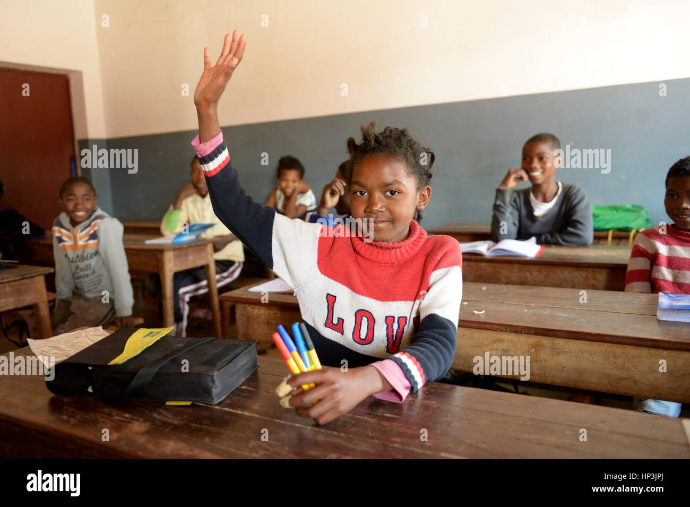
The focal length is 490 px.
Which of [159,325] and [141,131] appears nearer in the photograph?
[159,325]

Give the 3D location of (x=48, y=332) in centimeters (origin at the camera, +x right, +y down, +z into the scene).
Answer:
(-150, 40, 245)

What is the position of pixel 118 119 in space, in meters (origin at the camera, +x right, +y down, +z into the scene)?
(-2.58, -1.53, 5.53)

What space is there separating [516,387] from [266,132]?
3452 millimetres

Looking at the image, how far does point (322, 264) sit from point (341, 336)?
0.19 m

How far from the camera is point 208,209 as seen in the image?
3809 millimetres

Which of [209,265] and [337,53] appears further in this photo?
[337,53]

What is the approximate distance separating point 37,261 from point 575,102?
13.7 ft

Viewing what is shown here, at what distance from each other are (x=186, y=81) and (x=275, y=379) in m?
4.82

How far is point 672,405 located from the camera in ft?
4.89

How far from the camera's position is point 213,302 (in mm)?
3289

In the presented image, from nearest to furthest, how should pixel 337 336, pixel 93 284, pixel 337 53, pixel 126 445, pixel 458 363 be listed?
pixel 126 445
pixel 337 336
pixel 458 363
pixel 93 284
pixel 337 53

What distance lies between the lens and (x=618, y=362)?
122 cm

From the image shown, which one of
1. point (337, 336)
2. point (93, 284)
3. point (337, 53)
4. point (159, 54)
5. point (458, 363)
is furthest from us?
point (159, 54)

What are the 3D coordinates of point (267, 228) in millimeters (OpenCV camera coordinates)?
(-194, -62, 1214)

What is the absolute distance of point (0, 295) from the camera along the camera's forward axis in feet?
7.31

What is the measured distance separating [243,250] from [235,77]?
1765 millimetres

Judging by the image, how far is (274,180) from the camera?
15.2 ft

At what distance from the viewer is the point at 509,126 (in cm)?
361

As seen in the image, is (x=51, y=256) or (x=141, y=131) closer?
(x=51, y=256)

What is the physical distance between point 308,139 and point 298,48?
82cm

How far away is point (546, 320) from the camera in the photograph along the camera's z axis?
135cm

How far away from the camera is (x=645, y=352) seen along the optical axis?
1181mm
